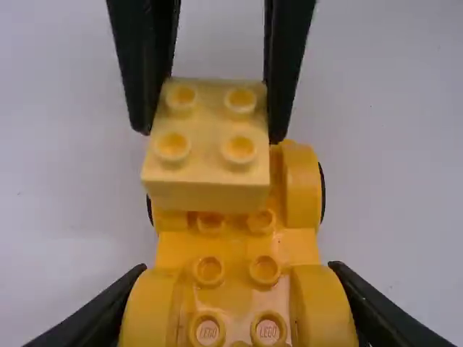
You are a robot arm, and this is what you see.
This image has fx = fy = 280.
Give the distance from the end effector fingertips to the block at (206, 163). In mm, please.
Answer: 44 millimetres.
